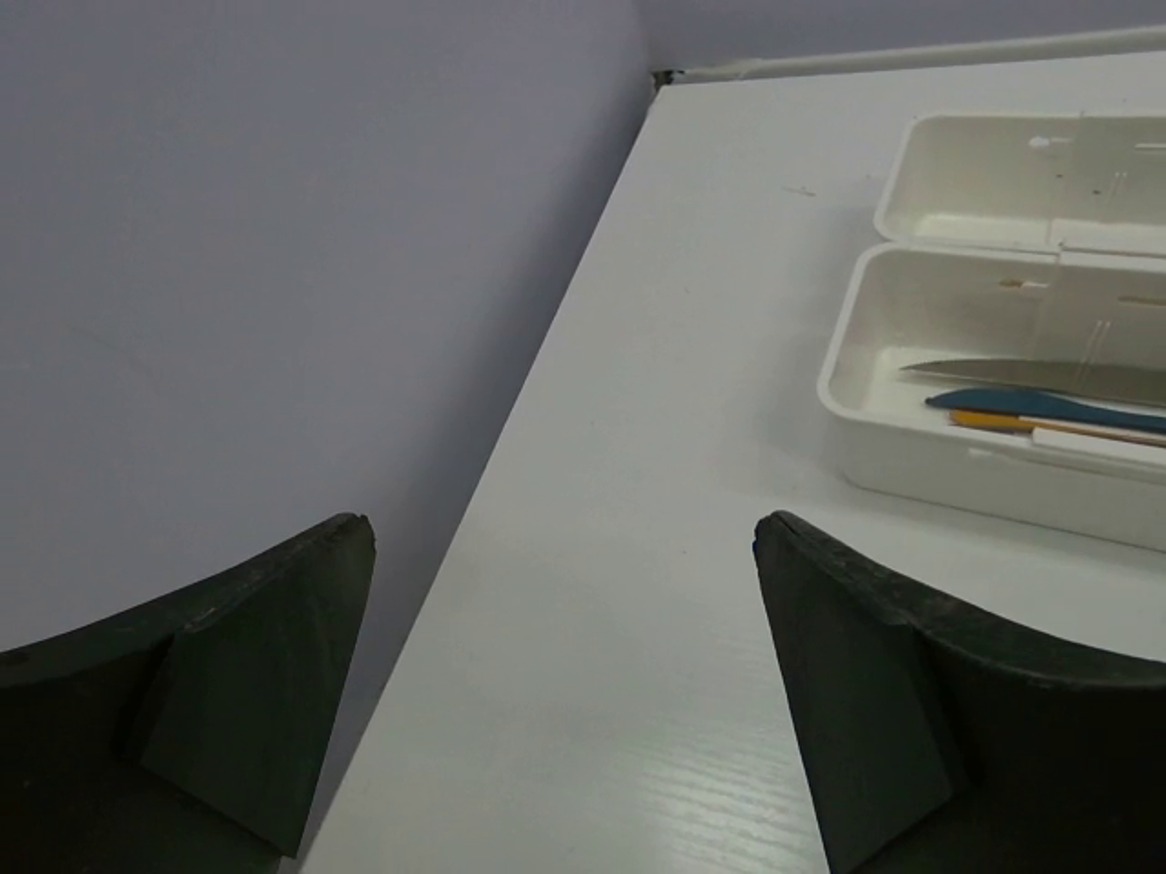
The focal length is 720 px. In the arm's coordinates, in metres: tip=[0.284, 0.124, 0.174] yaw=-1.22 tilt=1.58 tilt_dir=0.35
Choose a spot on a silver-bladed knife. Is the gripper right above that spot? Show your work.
Silver-bladed knife: at (1115, 383)
Going straight down, the gripper lands at: (690, 756)
Offset right in the picture ≈ 0.203 m
Offset up in the picture ≈ 0.135 m
Picture right, in the arm's axes = (cos(yaw), sin(yaw)) = (cos(-1.22), sin(-1.22)) = (0.344, -0.939)
Picture up, in the arm's axes = (-sin(yaw), cos(yaw)) = (0.939, 0.344)
Move = offset right × picture right + offset up × picture up = 0.203 × (0.344, -0.939) + 0.135 × (0.939, 0.344) = (0.197, -0.144) m
New position = tip + move = (0.284, 0.124) + (0.197, -0.144) = (0.481, -0.020) m
Distance to move = √(0.197² + (-0.144)²) = 0.244 m
Lined up (within 0.02 m)? 0.244 ≥ 0.02, so no
